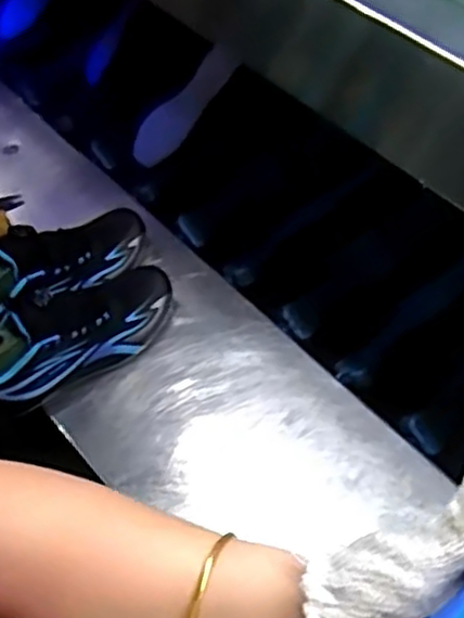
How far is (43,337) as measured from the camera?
0.713 meters

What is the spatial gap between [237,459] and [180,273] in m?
0.237

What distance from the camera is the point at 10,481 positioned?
36.9 cm

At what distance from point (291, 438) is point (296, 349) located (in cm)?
10.5

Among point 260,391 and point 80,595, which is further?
point 260,391

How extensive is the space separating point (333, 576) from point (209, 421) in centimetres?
42.2

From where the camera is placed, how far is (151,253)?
86.7 cm

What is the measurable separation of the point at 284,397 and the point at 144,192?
38.5cm

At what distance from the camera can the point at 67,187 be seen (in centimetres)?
94.3

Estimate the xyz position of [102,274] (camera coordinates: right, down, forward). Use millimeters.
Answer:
(-141, -37, 815)

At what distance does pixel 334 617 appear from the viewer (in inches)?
12.76

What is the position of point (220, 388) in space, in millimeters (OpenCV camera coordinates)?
(-11, 82, 762)

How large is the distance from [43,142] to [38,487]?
72.3 centimetres

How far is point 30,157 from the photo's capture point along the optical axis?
98.8 cm

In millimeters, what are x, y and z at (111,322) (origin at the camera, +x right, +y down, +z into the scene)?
(-122, 14, 758)

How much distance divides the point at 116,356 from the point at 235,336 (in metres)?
0.127

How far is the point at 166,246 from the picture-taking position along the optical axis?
0.883 m

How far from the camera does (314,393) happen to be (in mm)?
752

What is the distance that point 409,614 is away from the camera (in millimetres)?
312

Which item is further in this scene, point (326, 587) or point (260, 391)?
point (260, 391)
